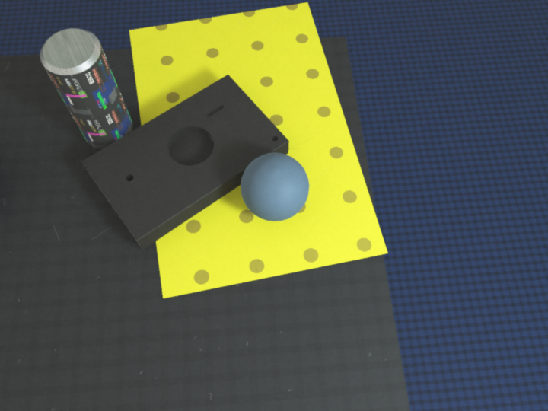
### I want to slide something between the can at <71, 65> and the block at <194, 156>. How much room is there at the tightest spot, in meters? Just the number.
0.004

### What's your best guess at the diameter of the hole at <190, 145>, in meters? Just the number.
0.048

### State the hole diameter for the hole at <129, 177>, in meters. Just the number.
0.008

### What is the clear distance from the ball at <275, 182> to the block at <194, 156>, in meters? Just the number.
0.005

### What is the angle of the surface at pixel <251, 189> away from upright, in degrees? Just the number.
39

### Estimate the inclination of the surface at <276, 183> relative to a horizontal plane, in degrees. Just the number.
22

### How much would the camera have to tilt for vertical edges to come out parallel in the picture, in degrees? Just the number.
64

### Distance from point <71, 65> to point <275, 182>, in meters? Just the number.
0.204

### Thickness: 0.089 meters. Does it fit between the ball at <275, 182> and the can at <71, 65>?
yes

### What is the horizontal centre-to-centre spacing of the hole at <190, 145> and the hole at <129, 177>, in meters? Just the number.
0.070

